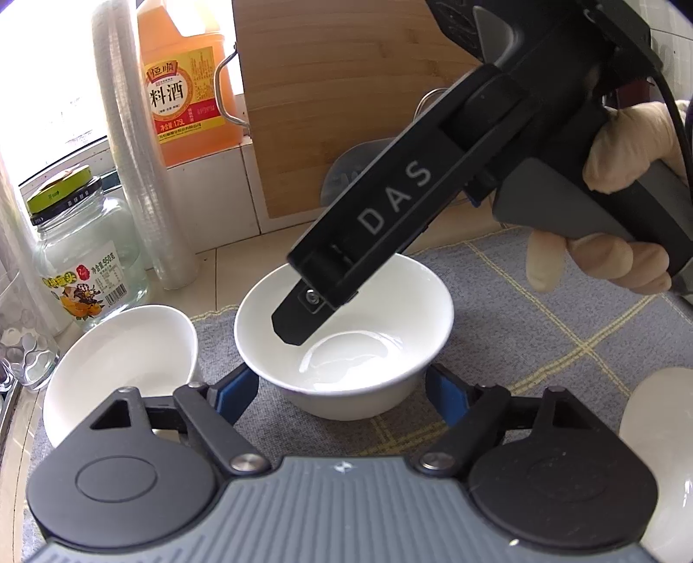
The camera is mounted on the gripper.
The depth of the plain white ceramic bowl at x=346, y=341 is 202 millimetres.
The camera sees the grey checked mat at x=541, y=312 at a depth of 214 millimetres.
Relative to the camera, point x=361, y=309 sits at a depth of 209 millimetres.
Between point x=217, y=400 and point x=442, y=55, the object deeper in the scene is point x=442, y=55.
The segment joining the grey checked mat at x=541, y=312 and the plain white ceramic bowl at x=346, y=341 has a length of 151 millimetres.
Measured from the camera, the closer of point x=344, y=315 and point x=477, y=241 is point x=344, y=315.
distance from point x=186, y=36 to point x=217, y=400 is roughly 347 millimetres
